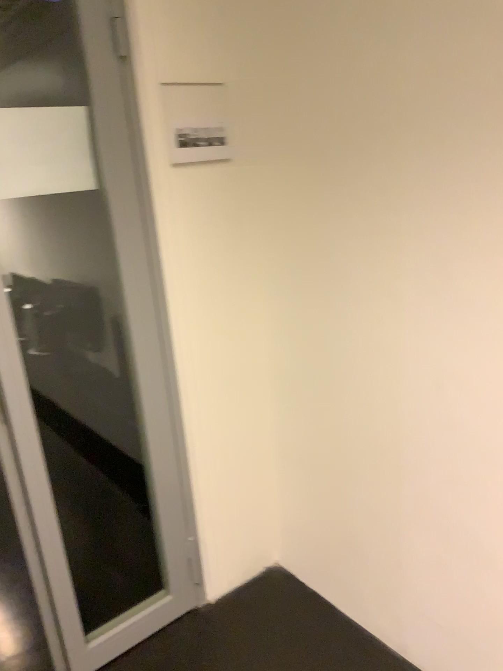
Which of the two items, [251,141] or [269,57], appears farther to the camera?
[251,141]

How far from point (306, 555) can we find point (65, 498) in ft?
4.37

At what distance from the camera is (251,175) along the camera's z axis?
5.54 ft

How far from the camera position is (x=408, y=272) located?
1354mm

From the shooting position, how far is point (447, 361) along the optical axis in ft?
4.41

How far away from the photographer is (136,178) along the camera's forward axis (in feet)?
5.10

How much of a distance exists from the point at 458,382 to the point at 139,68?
116 cm

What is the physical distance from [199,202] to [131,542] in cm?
148

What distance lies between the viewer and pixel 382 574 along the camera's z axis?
1690 mm

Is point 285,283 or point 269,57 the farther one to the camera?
point 285,283

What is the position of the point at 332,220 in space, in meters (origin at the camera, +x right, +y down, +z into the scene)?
(0.22, -0.29, 1.49)

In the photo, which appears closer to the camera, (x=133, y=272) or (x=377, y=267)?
(x=377, y=267)

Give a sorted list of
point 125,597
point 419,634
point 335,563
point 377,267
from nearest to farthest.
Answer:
point 377,267
point 419,634
point 335,563
point 125,597

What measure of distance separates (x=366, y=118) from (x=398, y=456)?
2.88 ft

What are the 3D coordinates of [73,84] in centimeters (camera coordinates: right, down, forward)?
(-78, -108, 247)

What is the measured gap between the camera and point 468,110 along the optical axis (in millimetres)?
1153

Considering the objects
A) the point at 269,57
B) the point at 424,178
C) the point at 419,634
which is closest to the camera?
the point at 424,178

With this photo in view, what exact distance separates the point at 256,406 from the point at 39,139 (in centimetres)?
105

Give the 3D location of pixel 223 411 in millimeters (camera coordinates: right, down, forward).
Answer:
(-94, 285, 1913)

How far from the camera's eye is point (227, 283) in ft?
5.92

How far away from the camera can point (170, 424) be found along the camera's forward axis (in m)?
1.78

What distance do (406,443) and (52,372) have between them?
107 inches

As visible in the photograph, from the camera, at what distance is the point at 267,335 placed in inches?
72.0
